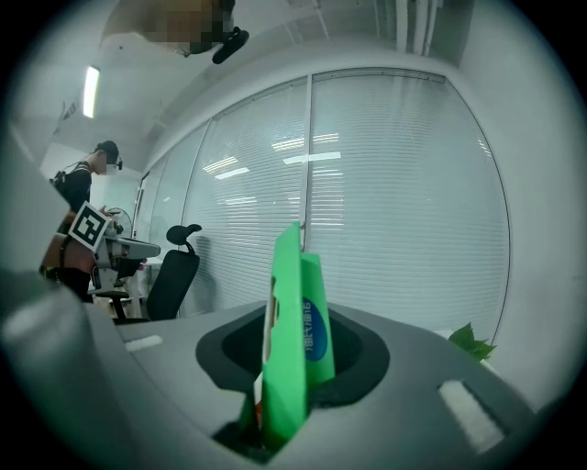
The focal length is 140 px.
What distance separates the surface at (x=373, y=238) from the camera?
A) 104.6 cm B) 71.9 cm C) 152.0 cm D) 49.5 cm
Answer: D)
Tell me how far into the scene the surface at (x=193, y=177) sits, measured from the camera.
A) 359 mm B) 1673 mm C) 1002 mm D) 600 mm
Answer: C)
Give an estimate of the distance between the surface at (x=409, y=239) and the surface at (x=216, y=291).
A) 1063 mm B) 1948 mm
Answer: A)
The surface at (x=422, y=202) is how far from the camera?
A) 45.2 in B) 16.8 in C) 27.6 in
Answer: B)
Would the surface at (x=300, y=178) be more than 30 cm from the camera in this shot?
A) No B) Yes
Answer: B)
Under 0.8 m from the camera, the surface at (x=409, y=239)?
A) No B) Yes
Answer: B)
